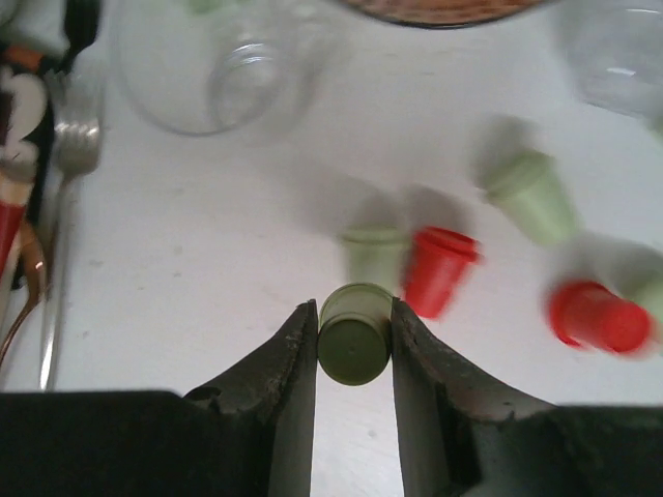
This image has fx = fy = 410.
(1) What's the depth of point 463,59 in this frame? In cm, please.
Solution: 21.8
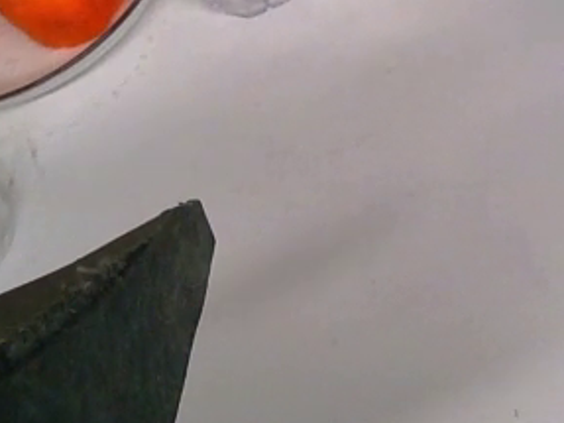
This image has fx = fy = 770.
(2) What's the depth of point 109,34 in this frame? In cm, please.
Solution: 41.9
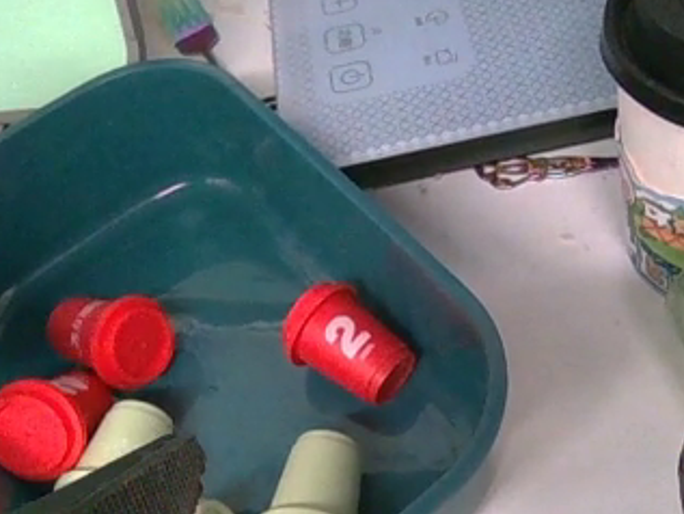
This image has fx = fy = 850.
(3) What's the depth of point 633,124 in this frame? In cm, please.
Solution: 26.9
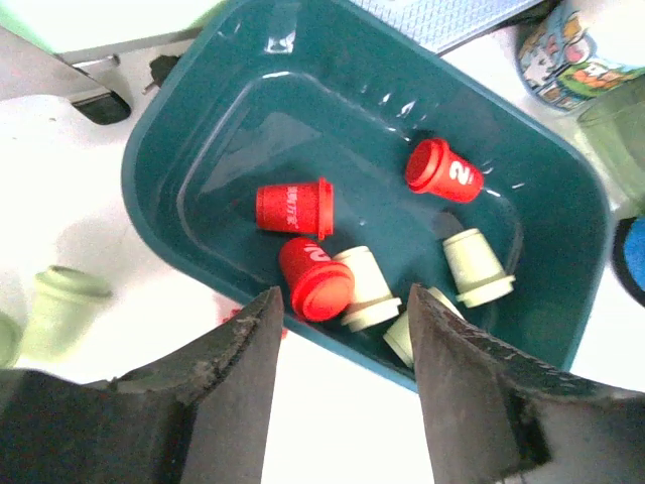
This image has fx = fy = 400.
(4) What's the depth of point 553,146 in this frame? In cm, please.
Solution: 22.4
